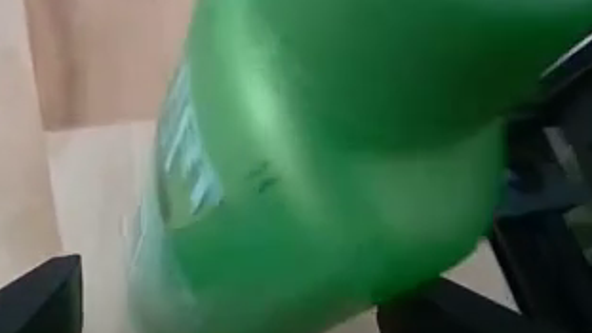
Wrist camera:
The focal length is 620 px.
> Roughly how far is the green bottle @ (x=364, y=126) from pixel (x=67, y=322) in the actual scene?
5.9 cm
> I'd like the distance from the camera to the green bottle @ (x=364, y=126).
5.5 cm
> Let me know the depth of pixel (x=577, y=288).
14.3 cm
